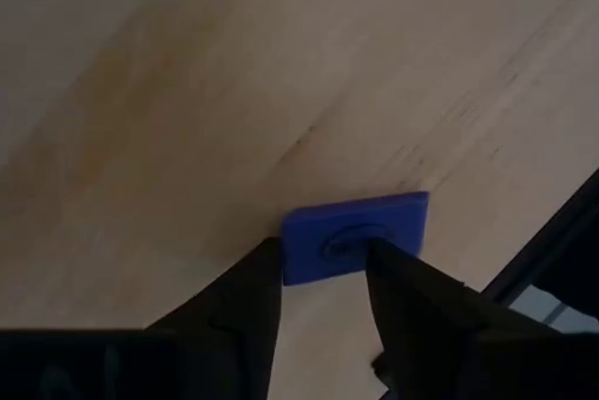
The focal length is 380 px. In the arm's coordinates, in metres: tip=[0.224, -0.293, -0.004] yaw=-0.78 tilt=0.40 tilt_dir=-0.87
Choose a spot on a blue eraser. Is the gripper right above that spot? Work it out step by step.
Blue eraser: pixel (327, 230)
Going straight down, the gripper lands at: (329, 257)
Error right in the picture ≈ -0.003 m
Error up in the picture ≈ 0.011 m
Picture right, in the arm's axes = (cos(yaw), sin(yaw)) = (cos(-0.78), sin(-0.78)) = (0.711, -0.703)
Picture up, in the arm's axes = (-sin(yaw), cos(yaw)) = (0.703, 0.711)
Move = error right × picture right + error up × picture up = -0.003 × (0.711, -0.703) + 0.011 × (0.703, 0.711) = (0.006, 0.010) m
Target = tip + move = (0.224, -0.293) + (0.006, 0.010) = (0.230, -0.283) m
Distance to move = √(0.006² + 0.010²) = 0.012 m
Lined up (within 0.02 m)? 0.012 < 0.02, so yes
